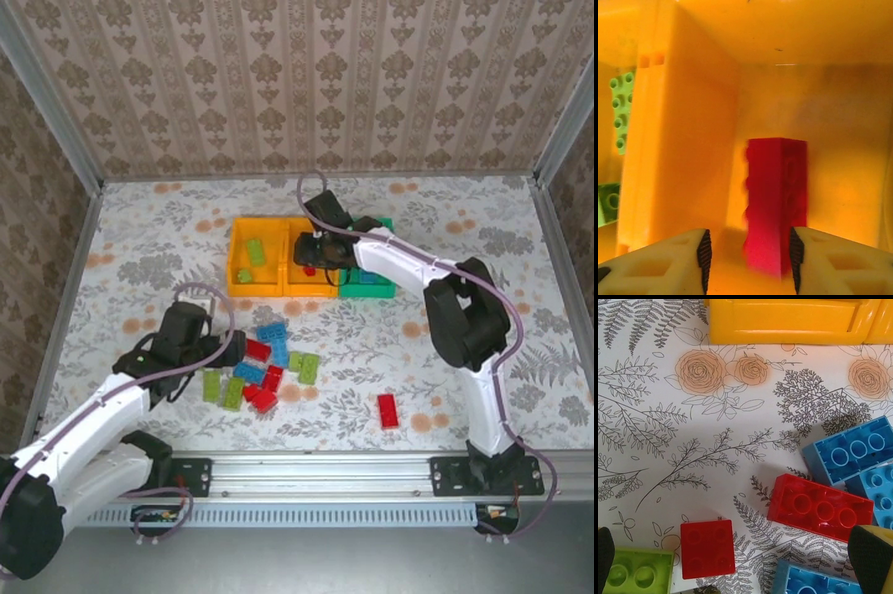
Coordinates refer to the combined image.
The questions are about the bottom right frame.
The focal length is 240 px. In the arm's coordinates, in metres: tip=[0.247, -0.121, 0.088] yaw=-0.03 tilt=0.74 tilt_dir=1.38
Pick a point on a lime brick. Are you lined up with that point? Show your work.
Lime brick: pixel (639, 573)
Where the gripper would land if lowered straight down: (716, 530)
Offset right in the picture ≈ -0.045 m
Offset up in the picture ≈ -0.024 m
Picture right, in the arm's axes = (cos(yaw), sin(yaw)) = (cos(-0.03), sin(-0.03)) = (1.000, -0.030)
Picture up, in the arm's axes = (-sin(yaw), cos(yaw)) = (0.030, 1.000)
Move = offset right × picture right + offset up × picture up = -0.045 × (1.000, -0.030) + (-0.024) × (0.030, 1.000) = (-0.046, -0.023) m
New position = tip + move = (0.247, -0.121) + (-0.046, -0.023) = (0.201, -0.144) m
Distance to move = √((-0.046)² + (-0.023)²) = 0.051 m
Lined up (within 0.02 m)? 0.051 ≥ 0.02, so no
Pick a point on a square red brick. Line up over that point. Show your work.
Square red brick: pixel (707, 548)
Where the gripper would land if lowered straight down: (716, 530)
Offset right in the picture ≈ -0.006 m
Offset up in the picture ≈ -0.010 m
Picture right, in the arm's axes = (cos(yaw), sin(yaw)) = (cos(-0.03), sin(-0.03)) = (1.000, -0.030)
Picture up, in the arm's axes = (-sin(yaw), cos(yaw)) = (0.030, 1.000)
Move = offset right × picture right + offset up × picture up = -0.006 × (1.000, -0.030) + (-0.010) × (0.030, 1.000) = (-0.006, -0.010) m
New position = tip + move = (0.247, -0.121) + (-0.006, -0.010) = (0.241, -0.131) m
Distance to move = √((-0.006)² + (-0.010)²) = 0.012 m
Lined up before the move (within 0.02 m)? 0.012 < 0.02, so yes
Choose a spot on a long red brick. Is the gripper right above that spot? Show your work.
Long red brick: pixel (820, 508)
Where the gripper would land if lowered straight down: (716, 530)
Offset right in the picture ≈ 0.070 m
Offset up in the picture ≈ 0.013 m
Picture right, in the arm's axes = (cos(yaw), sin(yaw)) = (cos(-0.03), sin(-0.03)) = (1.000, -0.030)
Picture up, in the arm's axes = (-sin(yaw), cos(yaw)) = (0.030, 1.000)
Move = offset right × picture right + offset up × picture up = 0.070 × (1.000, -0.030) + 0.013 × (0.030, 1.000) = (0.070, 0.011) m
New position = tip + move = (0.247, -0.121) + (0.070, 0.011) = (0.317, -0.110) m
Distance to move = √(0.070² + 0.011²) = 0.071 m
Lined up (within 0.02 m)? 0.071 ≥ 0.02, so no
